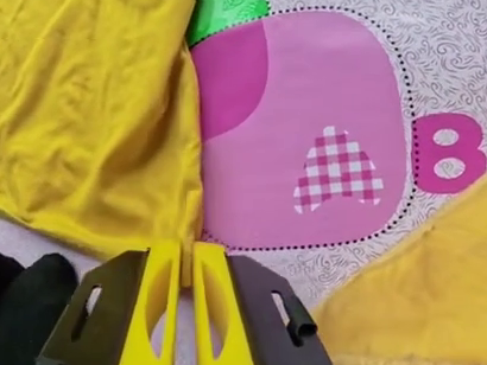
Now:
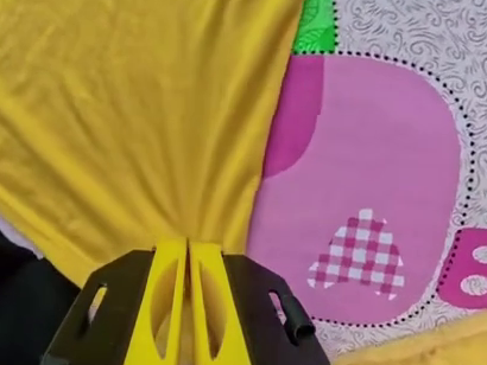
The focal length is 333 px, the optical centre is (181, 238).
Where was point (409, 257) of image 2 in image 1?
[378, 159]
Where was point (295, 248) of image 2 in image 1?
[275, 180]
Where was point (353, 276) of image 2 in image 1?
[335, 191]
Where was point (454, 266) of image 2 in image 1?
[422, 155]
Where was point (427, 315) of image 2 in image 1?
[415, 211]
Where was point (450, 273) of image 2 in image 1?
[421, 163]
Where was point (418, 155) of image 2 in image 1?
[357, 70]
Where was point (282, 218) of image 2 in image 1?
[258, 157]
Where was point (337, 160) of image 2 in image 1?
[292, 93]
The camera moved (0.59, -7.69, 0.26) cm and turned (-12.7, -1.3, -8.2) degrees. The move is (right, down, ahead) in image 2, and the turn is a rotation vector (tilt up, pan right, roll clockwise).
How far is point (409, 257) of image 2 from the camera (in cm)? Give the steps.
Same point in image 1: (378, 159)
Lens distortion: too large to triangulate
Depth by eye ≈ 15.6 cm
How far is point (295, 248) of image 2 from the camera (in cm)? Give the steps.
Same point in image 1: (275, 180)
Lens distortion: small
Corrected for the turn = (275, 180) rotated by (12.7, 1.3, 8.2) degrees = (303, 115)
Shift in y = 115 − 248 = -133 px
Pixels from centre = 115 − 238 = -123 px
Depth = (focal length × move down − pixels from centre × move ahead) ÷ shift = (333 × (-7.69) − (-123) × 0.26) ÷ (-133) = (-2560.77 − (-31.98)) ÷ (-133) = -2528.79 ÷ (-133) = 19.0 cm
